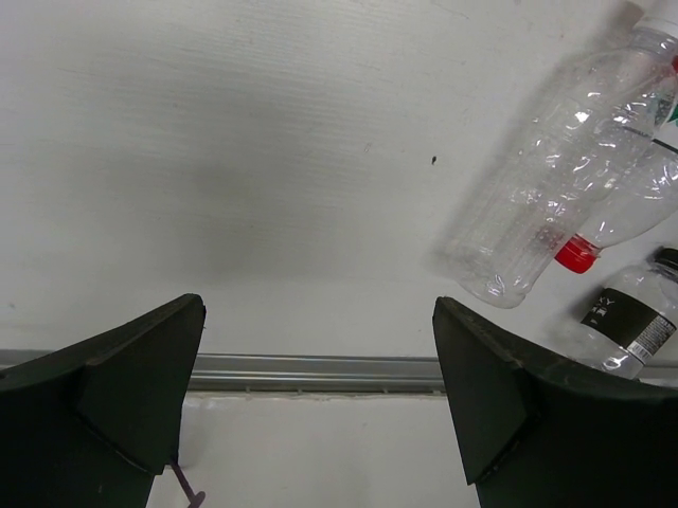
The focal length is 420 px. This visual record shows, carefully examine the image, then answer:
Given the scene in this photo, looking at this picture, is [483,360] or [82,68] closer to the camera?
[483,360]

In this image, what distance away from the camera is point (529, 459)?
0.077m

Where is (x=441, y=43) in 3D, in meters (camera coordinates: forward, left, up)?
(0.249, -0.067, 0.129)

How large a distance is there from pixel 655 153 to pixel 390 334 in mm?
242

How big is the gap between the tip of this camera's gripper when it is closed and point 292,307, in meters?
0.204

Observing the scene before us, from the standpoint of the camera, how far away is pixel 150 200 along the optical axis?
0.275 m

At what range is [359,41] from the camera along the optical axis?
0.241 metres

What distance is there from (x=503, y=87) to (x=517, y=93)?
12 mm

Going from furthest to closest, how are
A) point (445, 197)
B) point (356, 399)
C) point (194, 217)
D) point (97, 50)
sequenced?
1. point (356, 399)
2. point (445, 197)
3. point (194, 217)
4. point (97, 50)

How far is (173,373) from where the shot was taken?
124 mm

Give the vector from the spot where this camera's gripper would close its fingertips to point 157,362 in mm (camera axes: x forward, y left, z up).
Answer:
(-37, 42, -12)

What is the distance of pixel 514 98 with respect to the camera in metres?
0.276

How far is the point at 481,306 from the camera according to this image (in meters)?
0.388

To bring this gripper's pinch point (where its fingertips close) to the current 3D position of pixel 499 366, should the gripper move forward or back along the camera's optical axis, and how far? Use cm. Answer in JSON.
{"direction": "back", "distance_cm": 6.0}

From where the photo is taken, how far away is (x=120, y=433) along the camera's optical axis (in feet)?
0.306

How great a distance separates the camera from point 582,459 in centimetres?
6.1

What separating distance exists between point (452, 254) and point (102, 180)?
0.265m

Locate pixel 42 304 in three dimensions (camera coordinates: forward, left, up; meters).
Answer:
(0.307, 0.215, -0.035)

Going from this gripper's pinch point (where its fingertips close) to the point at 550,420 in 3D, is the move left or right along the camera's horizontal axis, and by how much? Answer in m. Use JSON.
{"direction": "right", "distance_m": 0.042}

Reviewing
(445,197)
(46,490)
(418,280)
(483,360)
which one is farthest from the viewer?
(418,280)

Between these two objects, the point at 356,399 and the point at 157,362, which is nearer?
the point at 157,362

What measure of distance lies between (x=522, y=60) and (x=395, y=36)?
0.087 meters

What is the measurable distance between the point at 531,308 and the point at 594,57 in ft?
0.750

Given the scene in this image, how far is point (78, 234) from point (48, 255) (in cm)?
2.9

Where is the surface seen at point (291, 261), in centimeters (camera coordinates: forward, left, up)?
(32.3, 3.0, -0.3)

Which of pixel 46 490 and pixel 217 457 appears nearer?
pixel 46 490

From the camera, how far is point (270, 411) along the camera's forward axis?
420 millimetres
